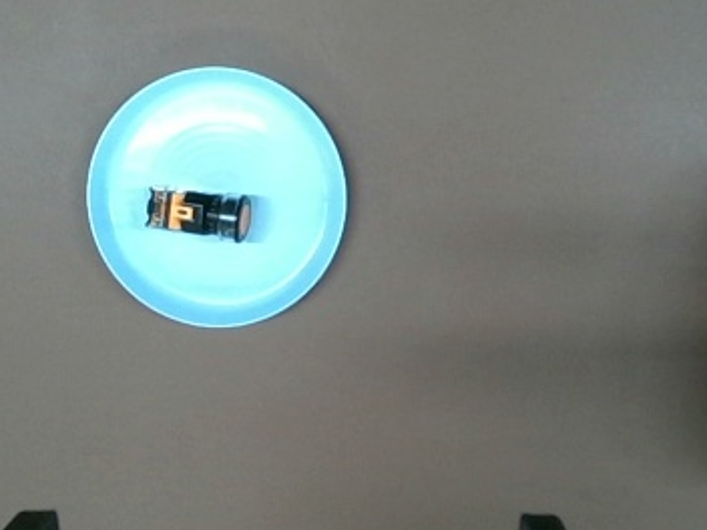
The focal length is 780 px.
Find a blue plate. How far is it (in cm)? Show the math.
Location: (207, 129)
Edges: (87, 196), (346, 196)
Span in pixels = 346 - 87 = 259 px
Real span: about 18.7 cm
Distance = focal length * real span / span in pixels = 780 * 18.7 / 259 = 56.3 cm
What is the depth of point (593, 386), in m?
0.59
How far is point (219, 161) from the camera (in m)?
0.57
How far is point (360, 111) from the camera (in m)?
0.56
